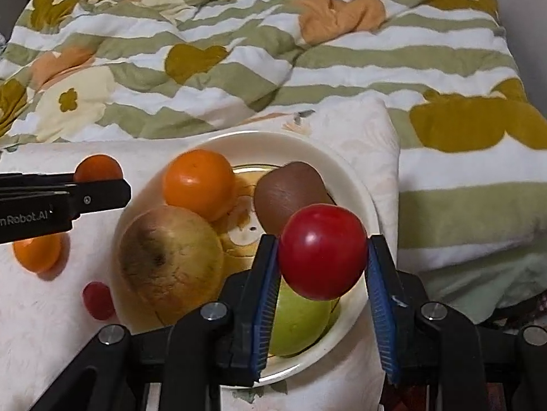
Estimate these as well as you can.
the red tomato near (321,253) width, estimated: 2.9 centimetres
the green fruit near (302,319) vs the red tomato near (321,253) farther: The green fruit
